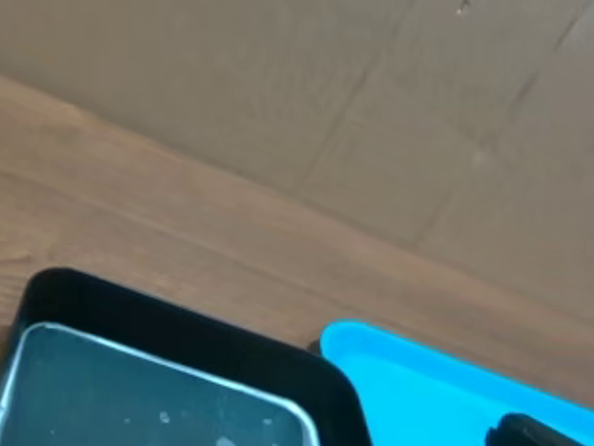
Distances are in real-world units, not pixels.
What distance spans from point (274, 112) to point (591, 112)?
303mm

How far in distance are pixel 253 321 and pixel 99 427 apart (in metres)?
0.167

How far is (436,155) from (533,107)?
3.84 inches

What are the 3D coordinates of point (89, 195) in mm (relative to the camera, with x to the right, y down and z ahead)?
(-158, -21, 460)

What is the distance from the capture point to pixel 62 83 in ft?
1.905

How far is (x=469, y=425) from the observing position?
1.507 feet

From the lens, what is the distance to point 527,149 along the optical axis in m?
0.669

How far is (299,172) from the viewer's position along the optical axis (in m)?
0.652

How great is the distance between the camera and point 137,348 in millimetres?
335

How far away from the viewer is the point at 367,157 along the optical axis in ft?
2.140

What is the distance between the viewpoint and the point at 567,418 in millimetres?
528

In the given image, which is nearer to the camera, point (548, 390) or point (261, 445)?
point (261, 445)

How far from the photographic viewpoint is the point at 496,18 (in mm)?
603

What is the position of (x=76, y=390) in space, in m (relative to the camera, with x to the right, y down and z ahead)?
(-0.107, 0.082, 0.291)

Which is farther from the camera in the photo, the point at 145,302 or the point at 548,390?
the point at 548,390

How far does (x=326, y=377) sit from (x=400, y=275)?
0.278 meters

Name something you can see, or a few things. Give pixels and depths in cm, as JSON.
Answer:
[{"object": "cardboard wall", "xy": [338, 27], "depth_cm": 58.8}]

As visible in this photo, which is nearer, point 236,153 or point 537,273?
point 236,153
